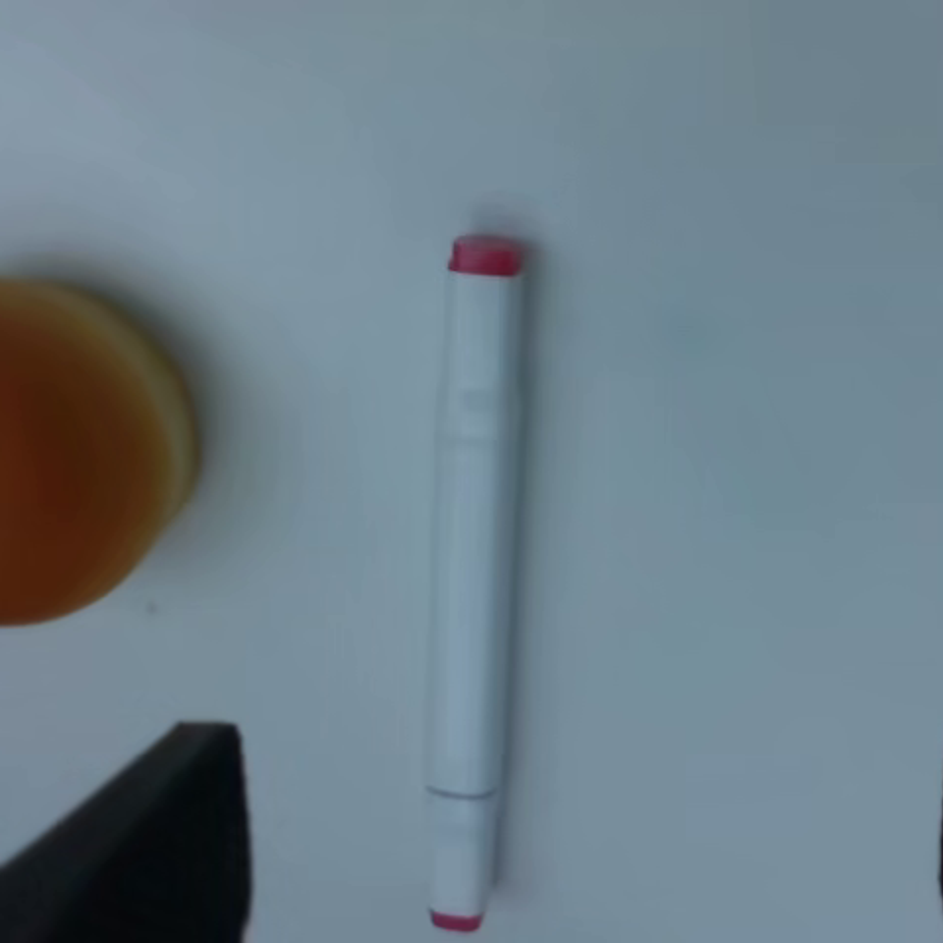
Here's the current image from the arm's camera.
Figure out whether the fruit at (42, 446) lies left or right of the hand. Left.
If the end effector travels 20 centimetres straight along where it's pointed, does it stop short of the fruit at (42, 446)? Nope.
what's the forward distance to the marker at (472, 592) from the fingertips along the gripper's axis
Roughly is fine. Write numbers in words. Eleven centimetres.
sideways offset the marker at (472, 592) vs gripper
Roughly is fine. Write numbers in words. Left two centimetres.
